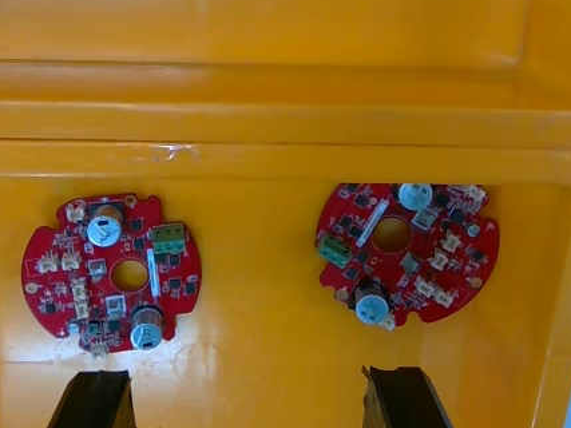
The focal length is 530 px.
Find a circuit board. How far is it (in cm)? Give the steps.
Location: (64, 280)
Endpoints: (23, 285), (200, 263)
Apparent size = sqrt((200 - 23)^2 + (285 - 263)^2) = 178 px
Real size ≈ 9.1 cm
Depth = focal length * real size / apparent size = 530 * 9.1 / 178 = 27.1 cm
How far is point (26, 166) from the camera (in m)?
0.199
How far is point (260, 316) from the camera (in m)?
0.290
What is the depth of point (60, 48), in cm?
24.9
